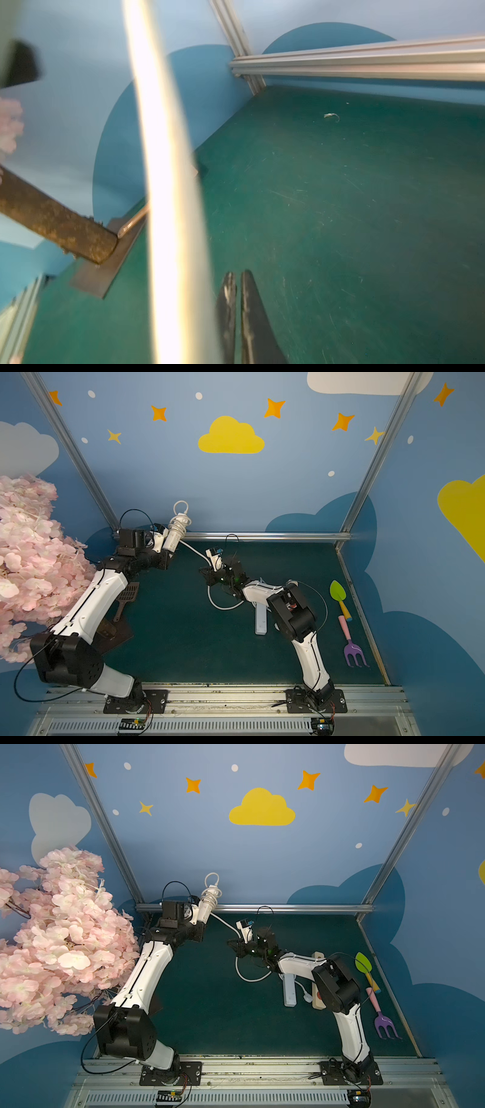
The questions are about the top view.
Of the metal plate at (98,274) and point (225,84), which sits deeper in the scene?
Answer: Point (225,84)
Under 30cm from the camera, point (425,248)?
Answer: Yep
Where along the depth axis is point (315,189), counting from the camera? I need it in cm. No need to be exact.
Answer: 29cm
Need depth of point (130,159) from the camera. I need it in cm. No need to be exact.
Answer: 50cm
